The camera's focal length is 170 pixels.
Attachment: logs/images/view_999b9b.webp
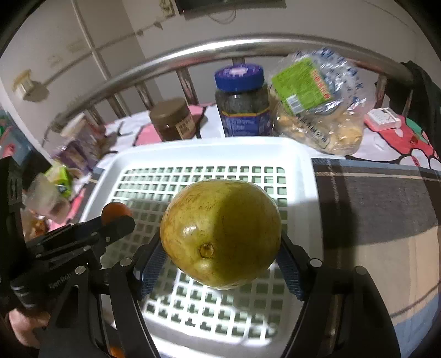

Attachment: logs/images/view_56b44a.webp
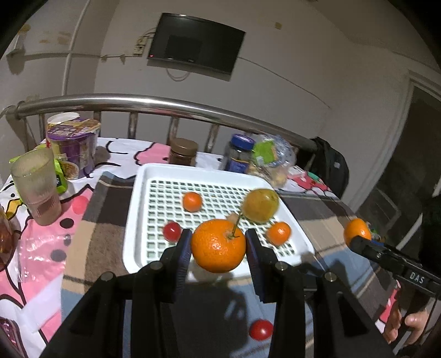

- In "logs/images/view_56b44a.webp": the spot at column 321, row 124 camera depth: 184.4 centimeters
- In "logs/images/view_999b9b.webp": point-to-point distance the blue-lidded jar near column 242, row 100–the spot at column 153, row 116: 16.2 centimeters
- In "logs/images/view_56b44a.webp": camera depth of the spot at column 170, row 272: 7.6 centimeters
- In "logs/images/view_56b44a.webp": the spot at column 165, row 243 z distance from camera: 23.2 centimeters
